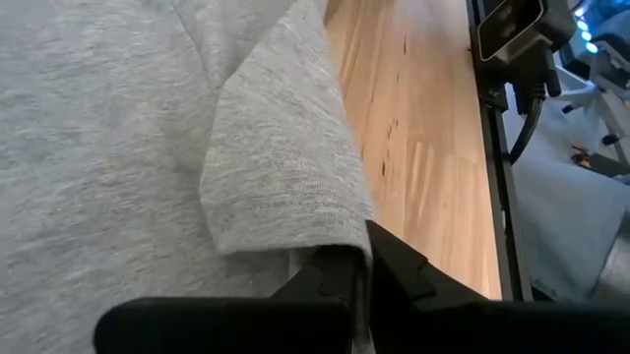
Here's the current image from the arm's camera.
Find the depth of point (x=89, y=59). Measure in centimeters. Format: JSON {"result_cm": 12.7}
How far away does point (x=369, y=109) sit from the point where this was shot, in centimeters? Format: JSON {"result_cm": 17.3}
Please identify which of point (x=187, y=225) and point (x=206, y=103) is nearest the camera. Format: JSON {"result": "point (x=187, y=225)"}
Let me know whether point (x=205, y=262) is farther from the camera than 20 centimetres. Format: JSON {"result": false}
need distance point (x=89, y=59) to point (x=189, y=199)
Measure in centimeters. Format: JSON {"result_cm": 7.3}
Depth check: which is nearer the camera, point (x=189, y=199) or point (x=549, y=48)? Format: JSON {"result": "point (x=189, y=199)"}
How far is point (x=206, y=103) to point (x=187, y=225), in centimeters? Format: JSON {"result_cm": 5.3}
